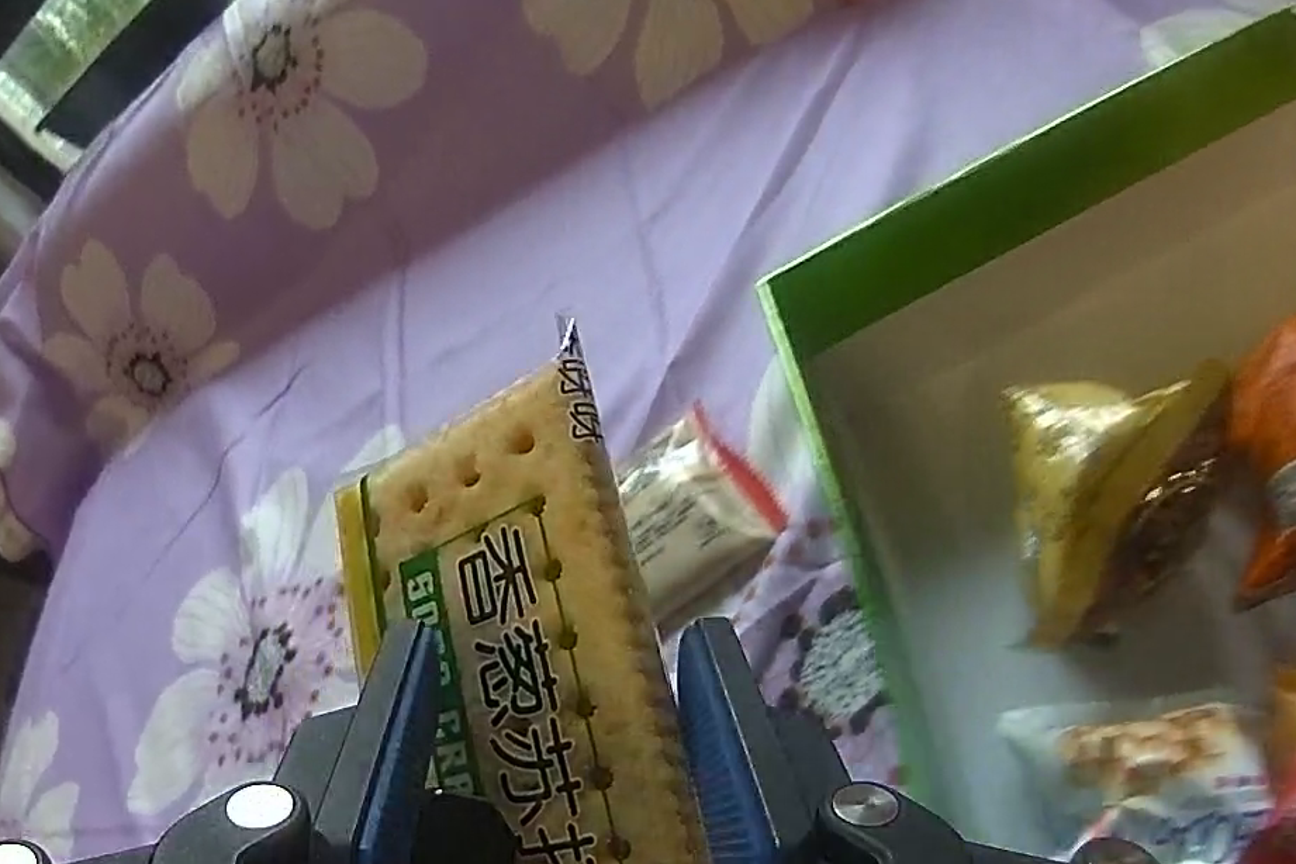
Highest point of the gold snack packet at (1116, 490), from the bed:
0.053 m
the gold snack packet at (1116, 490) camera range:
0.166 m
